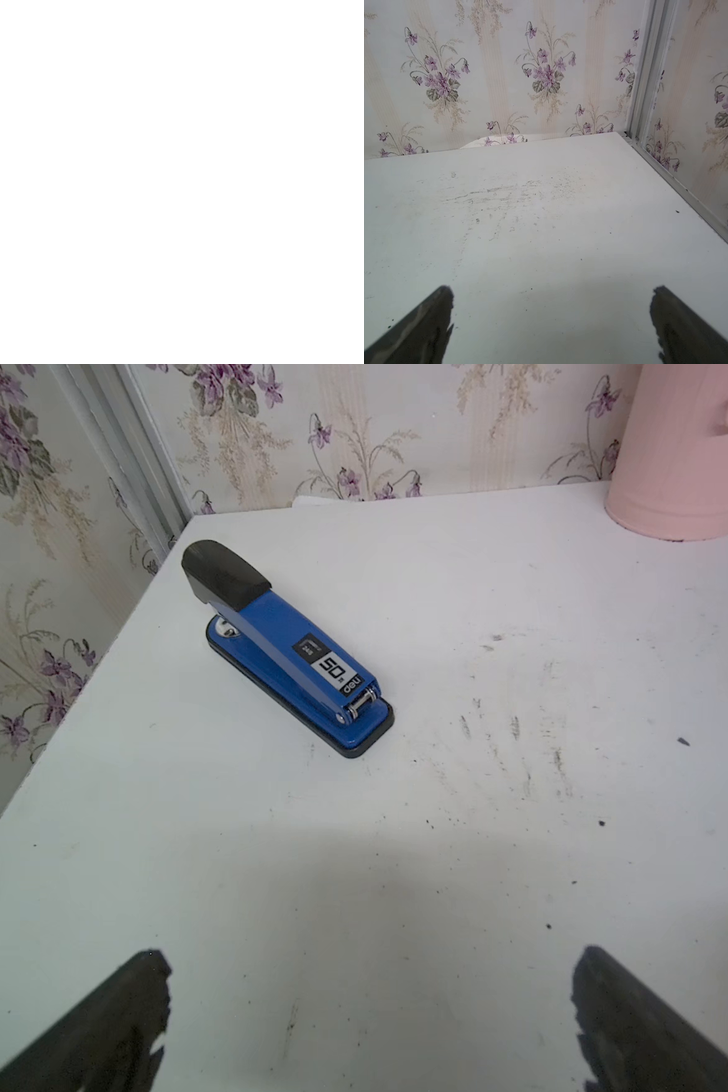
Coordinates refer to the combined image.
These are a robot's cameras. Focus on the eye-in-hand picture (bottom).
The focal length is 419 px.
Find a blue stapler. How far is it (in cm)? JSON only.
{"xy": [291, 647], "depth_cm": 21.2}
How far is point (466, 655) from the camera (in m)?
0.251
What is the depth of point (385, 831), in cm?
19.3
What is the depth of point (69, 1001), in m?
0.171
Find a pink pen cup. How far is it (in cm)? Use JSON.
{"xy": [697, 460], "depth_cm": 24.5}
